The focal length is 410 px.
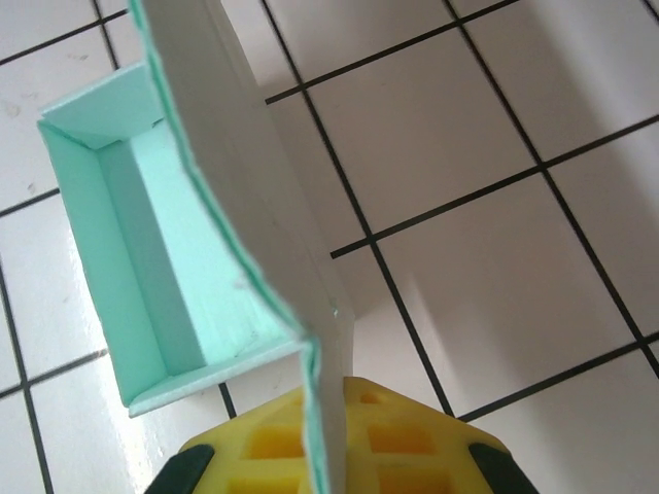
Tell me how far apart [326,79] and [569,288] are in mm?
175

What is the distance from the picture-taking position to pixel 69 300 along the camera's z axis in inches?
8.76

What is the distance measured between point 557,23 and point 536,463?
0.24 metres

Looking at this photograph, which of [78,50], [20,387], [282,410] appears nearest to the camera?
[282,410]

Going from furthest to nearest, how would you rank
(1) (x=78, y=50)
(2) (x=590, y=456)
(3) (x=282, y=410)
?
1. (1) (x=78, y=50)
2. (2) (x=590, y=456)
3. (3) (x=282, y=410)

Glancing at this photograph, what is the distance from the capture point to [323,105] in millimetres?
234

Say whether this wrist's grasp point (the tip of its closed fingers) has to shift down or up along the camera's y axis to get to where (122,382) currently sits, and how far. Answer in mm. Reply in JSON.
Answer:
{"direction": "down", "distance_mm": 24}

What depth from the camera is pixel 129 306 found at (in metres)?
0.20

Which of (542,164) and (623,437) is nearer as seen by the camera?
(623,437)

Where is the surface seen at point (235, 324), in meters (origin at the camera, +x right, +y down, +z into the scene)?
(-0.048, 0.038, 0.209)

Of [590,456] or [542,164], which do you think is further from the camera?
[542,164]

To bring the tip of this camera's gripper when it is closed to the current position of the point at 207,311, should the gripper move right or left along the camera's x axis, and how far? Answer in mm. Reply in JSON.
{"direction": "left", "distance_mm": 66}

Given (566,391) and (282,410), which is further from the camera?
(566,391)

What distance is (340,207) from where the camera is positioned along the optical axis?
0.727 ft

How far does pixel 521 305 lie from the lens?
204 millimetres

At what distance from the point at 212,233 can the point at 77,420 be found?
11.9 centimetres

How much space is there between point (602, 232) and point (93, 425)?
282 millimetres

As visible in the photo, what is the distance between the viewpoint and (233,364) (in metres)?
0.18

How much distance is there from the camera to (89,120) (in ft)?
0.68

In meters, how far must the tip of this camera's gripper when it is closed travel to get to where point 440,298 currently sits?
0.13

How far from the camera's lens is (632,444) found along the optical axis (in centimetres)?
18.8

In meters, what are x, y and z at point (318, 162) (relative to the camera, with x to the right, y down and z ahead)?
(-0.006, -0.050, 0.228)

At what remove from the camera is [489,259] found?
21.0 centimetres

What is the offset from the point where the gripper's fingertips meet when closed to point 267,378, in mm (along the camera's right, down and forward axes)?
(-34, 30, 114)

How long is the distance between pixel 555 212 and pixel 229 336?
0.597 ft

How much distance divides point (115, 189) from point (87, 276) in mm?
60

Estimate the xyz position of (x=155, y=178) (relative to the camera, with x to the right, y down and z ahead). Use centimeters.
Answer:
(-9.7, -4.1, 22.7)
